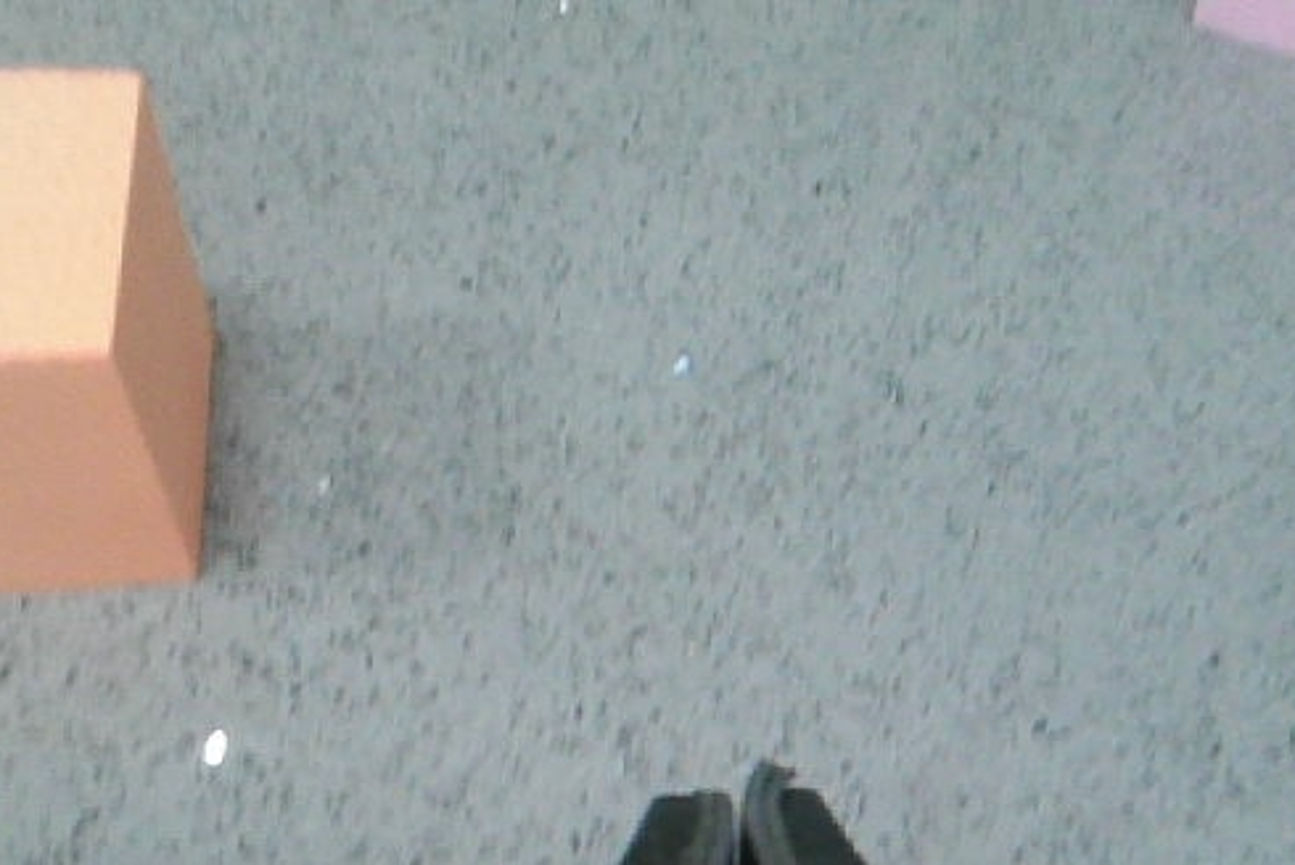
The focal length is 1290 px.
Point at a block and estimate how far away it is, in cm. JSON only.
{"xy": [48, 305], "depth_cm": 18.8}
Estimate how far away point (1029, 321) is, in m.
0.30
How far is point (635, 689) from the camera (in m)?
0.24
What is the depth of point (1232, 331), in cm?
30.7
